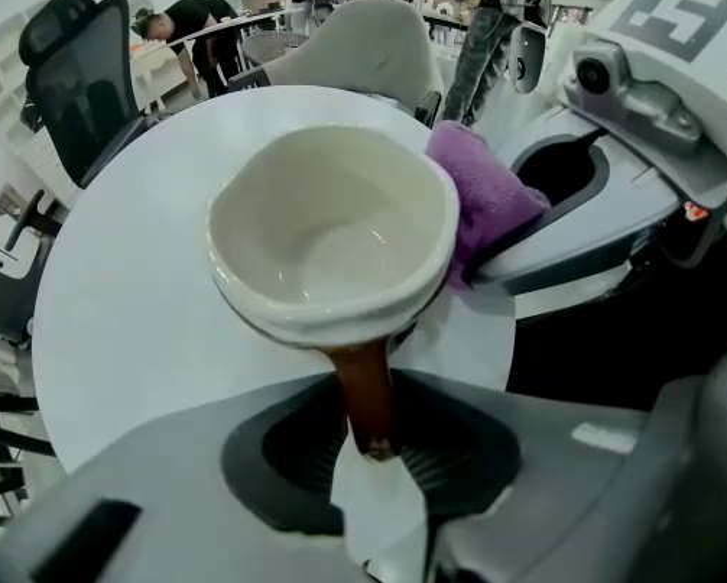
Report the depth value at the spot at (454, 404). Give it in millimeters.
65 millimeters.
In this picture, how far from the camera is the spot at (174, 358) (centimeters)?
10.7 centimeters.
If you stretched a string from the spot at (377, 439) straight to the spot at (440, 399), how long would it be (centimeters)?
4.0 centimeters.
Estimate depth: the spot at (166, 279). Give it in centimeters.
12.2 centimeters.
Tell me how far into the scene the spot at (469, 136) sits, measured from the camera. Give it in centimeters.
10.2 centimeters.
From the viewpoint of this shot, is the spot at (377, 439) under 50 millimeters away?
No.
